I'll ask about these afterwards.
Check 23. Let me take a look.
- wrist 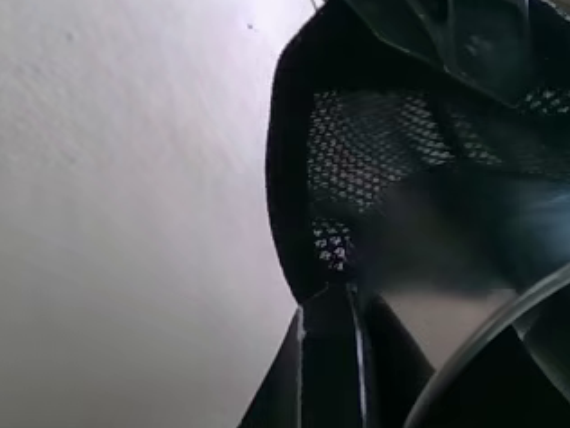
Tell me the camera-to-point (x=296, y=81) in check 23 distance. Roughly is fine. 5 inches
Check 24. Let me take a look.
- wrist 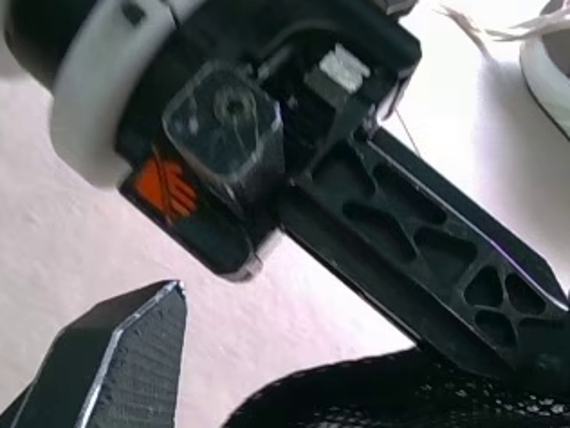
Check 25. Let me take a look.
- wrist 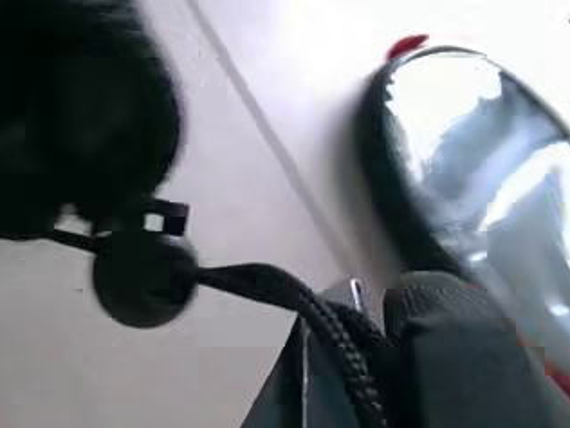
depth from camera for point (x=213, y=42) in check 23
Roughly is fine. 12 inches
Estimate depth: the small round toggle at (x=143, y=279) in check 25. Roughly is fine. 4 inches
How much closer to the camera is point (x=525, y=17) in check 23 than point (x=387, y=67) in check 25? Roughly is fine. 8 inches
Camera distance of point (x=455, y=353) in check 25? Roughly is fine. 3 inches
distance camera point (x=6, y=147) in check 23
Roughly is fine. 8 inches
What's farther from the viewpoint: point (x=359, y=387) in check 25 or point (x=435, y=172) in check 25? Point (x=435, y=172) in check 25
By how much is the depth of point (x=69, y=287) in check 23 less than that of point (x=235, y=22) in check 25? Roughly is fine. 3 inches
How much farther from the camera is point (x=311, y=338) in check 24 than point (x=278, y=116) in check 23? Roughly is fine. 5 inches
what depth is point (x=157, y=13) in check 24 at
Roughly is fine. 5 inches
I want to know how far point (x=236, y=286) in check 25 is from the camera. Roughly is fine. 4 inches
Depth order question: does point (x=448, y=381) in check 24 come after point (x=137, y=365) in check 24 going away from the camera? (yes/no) Yes
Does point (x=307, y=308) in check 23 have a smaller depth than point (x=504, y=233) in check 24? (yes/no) Yes
